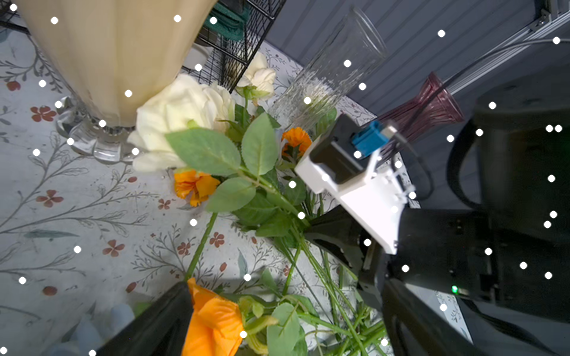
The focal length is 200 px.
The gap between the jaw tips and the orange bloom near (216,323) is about 8.5 cm.
